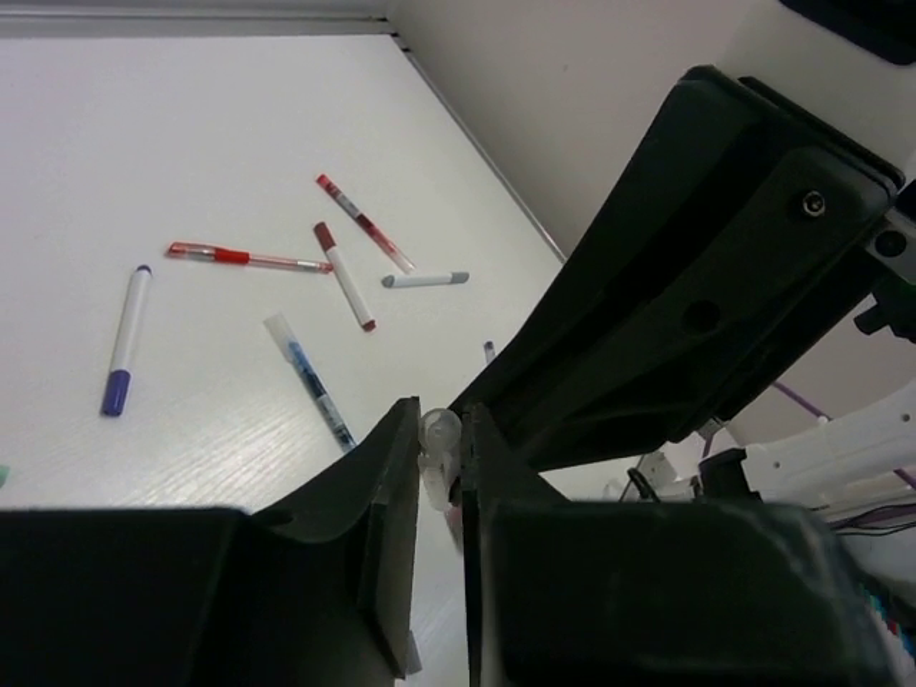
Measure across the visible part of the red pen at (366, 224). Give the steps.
Actual span ≈ 14.1 cm
Endpoints: (320, 176), (411, 271)
Span in pixels = sqrt((411 - 320)^2 + (271 - 176)^2) = 132 px
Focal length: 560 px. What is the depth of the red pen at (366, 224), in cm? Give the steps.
Distance from the camera = focal length * actual span / span in pixels = 560 * 14.1 / 132 = 59.8 cm
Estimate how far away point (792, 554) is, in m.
0.032
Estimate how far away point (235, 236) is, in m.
0.507
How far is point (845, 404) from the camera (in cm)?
81.2
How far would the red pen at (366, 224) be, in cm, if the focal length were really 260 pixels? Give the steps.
Distance from the camera = focal length * actual span / span in pixels = 260 * 14.1 / 132 = 27.8 cm
